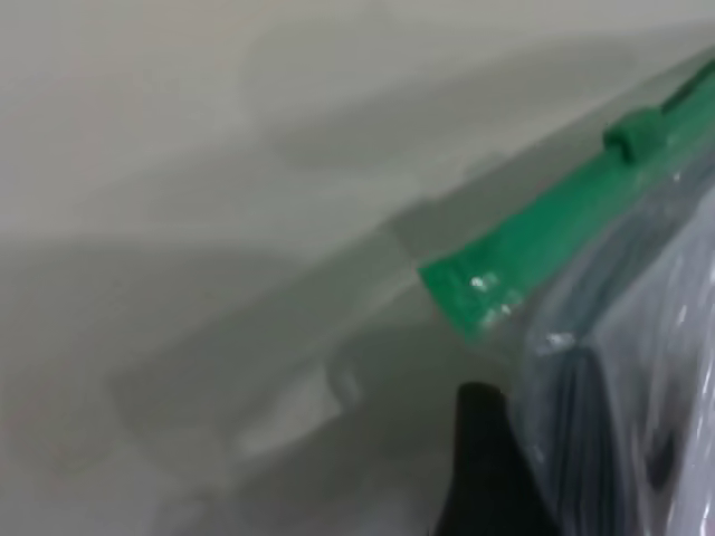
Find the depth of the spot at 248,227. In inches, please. That's 4.2in.
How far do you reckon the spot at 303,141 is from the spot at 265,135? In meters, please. Best guess: 0.006m.
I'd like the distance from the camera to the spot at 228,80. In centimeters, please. I'd say 10.7cm.
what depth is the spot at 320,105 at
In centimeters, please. The camera is 11.3cm from the spot at 320,105.
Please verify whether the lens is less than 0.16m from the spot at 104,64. Yes
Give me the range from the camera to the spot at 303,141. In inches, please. Approximately 4.4in.
